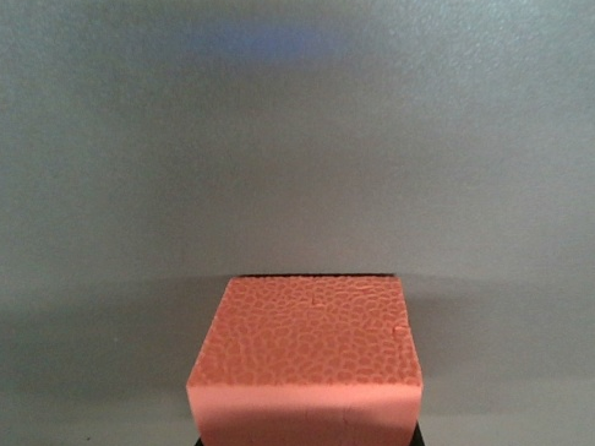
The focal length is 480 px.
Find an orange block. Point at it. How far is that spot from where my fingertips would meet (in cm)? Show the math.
Where the fingertips would meet: at (314, 429), depth ≈ 16.4 cm
Orange block: at (306, 380), depth ≈ 11.6 cm
Forward = object depth − fingertip depth = 11.6 − 16.4 = -4.8 cm
Right of the fingertips ≈ 0.1 cm
Down from the fingertips ≈ -3.0 cm
Straight-line distance = √(forward² + right² + down²) = √((-4.8)² + 0.1² + (-3.0)²) = 5.7 cm
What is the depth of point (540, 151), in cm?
15.2
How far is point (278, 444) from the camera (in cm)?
12.2
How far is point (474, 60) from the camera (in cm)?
14.0
